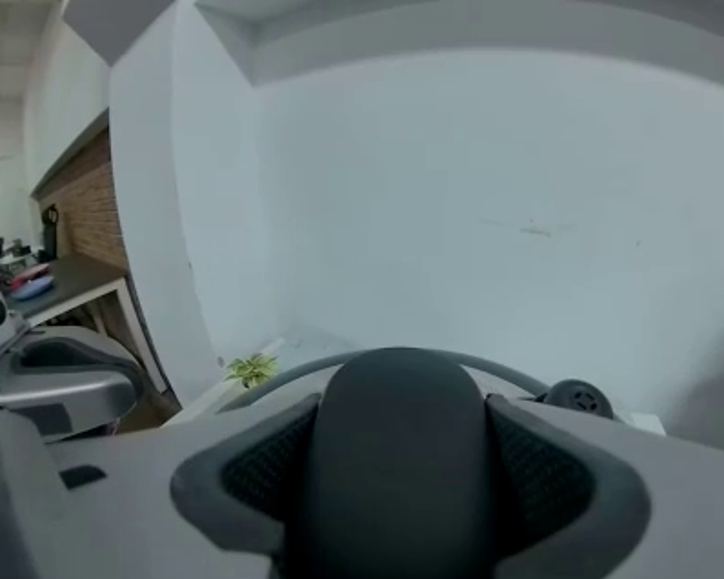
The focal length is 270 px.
Looking through the camera, the spot at pixel (413,355) is about 116 millimeters away.
The Euclidean distance from the spot at pixel (621,403) to the spot at pixel (575,230) measures 375 millimeters.
Of the spot at pixel (450,284) and the black lid handle at (393,474), the one with the larger depth is the spot at pixel (450,284).
The spot at pixel (621,403) has a depth from the camera of 386 millimeters.
The distance from the camera to the spot at pixel (419,57) is 342 millimeters.
Of the spot at pixel (406,417) and the spot at pixel (604,93), the one in front from the camera's view is the spot at pixel (406,417).
